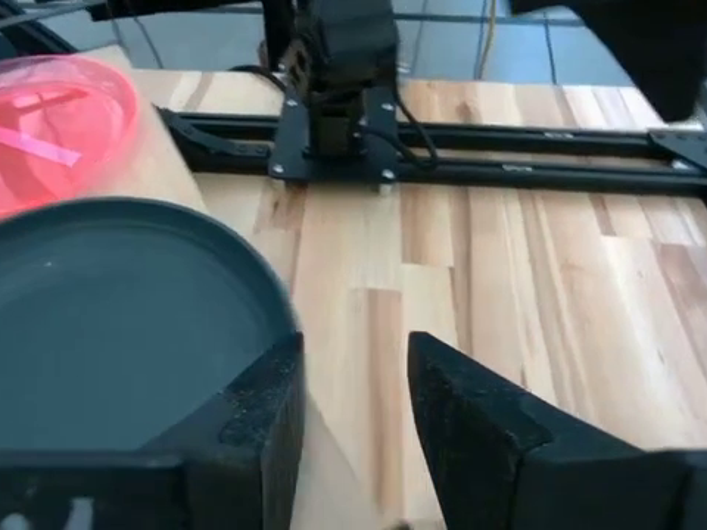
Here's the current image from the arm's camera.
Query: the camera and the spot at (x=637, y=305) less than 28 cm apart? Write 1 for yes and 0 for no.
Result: 0
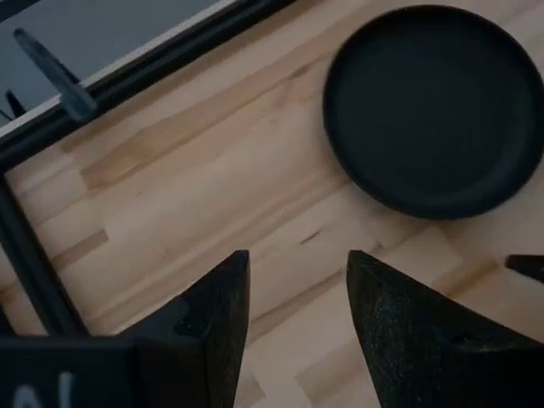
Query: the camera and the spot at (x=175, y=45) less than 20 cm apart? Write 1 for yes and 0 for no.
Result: 0
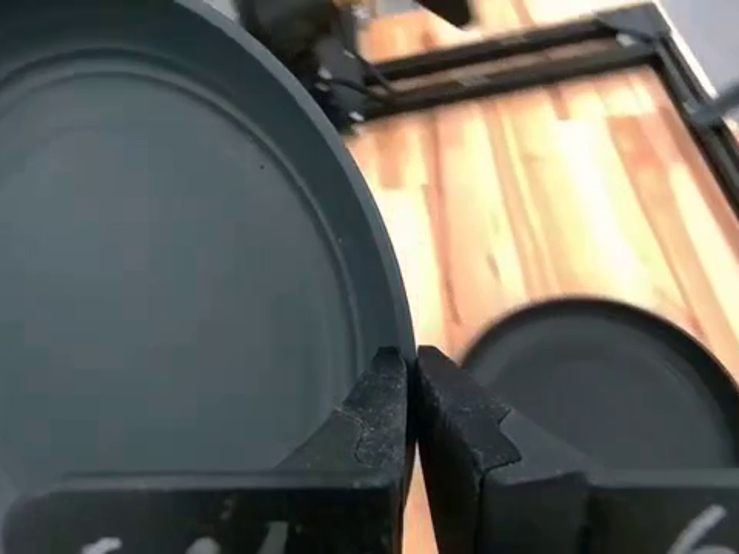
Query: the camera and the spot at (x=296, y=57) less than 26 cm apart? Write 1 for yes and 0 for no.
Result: 0
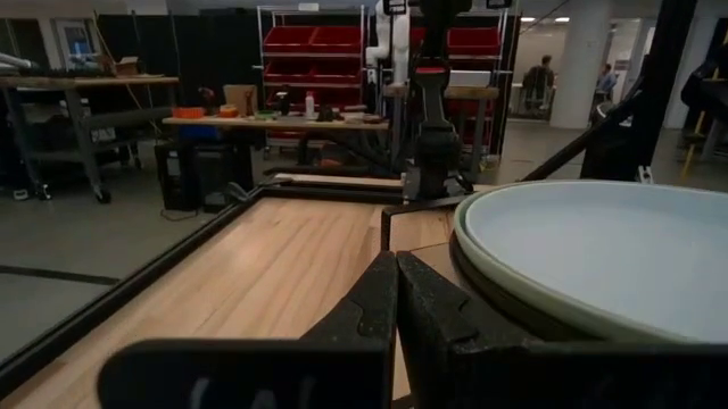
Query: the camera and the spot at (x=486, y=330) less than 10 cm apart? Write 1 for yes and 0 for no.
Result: 1
